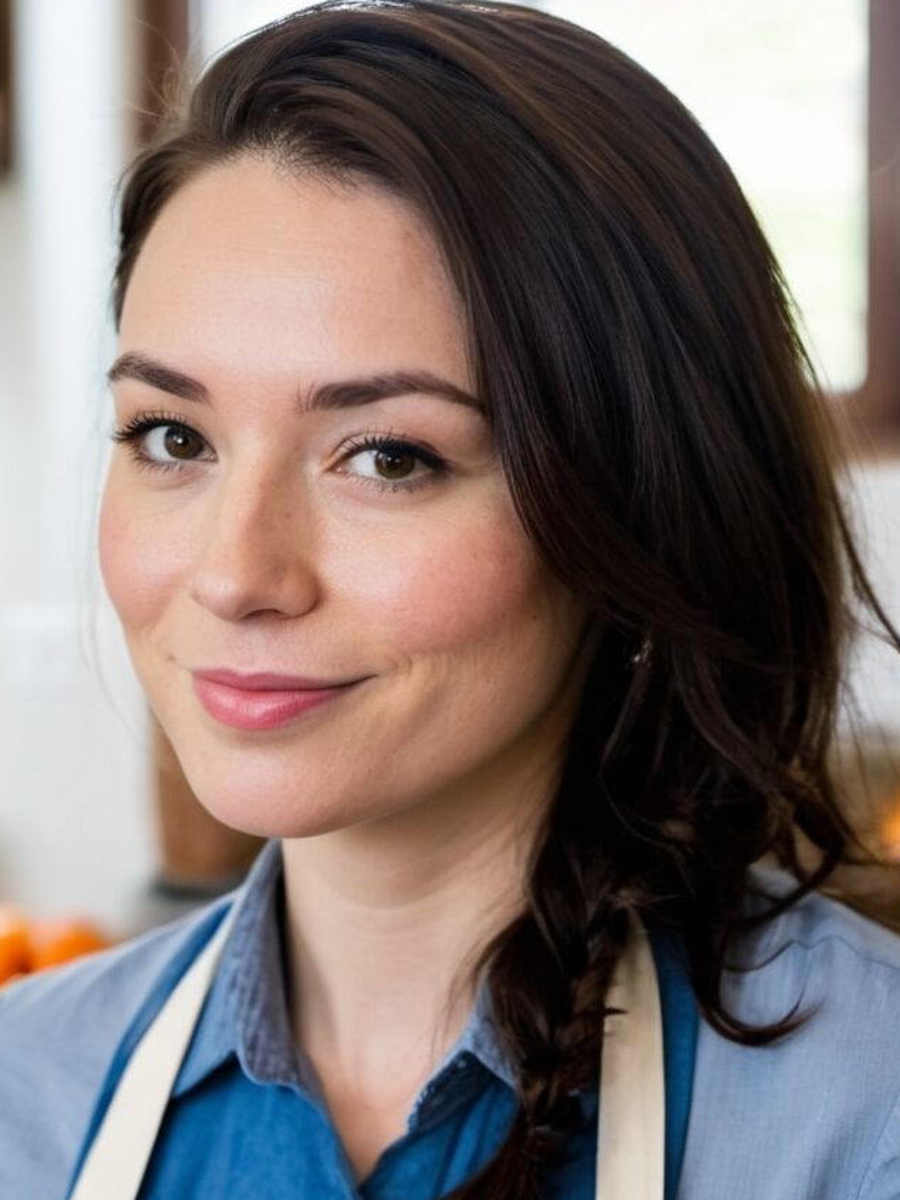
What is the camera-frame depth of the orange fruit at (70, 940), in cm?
272.1
